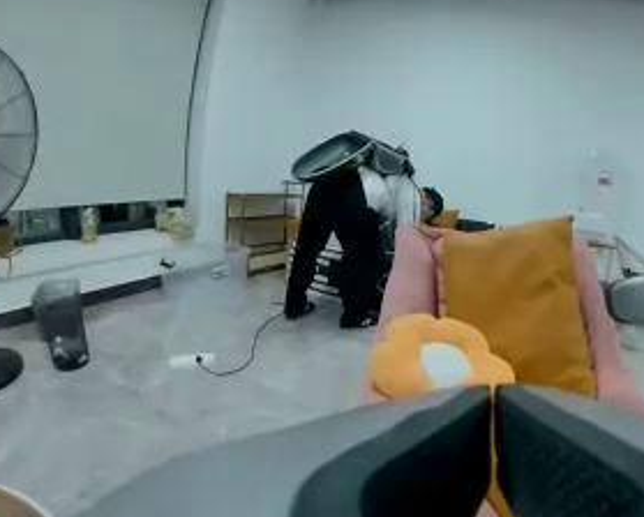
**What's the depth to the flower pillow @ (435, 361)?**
0.71 meters.

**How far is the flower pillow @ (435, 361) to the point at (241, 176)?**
2.81 meters.

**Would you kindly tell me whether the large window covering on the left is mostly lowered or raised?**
Mostly lowered

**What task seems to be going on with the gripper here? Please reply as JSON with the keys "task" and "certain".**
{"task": "possibly arranging or picking up cushions on a pink seat", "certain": false}

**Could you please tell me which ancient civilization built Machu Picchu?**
Machu Picchu was built by the Inca civilization.

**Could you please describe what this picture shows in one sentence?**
A gripper's dark jaws are in the foreground of a pale room, facing a pink seat with cushions on it, while a person in dark trousers bends over in the background.

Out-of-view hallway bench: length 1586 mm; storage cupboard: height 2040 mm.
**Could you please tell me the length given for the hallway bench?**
1586 mm

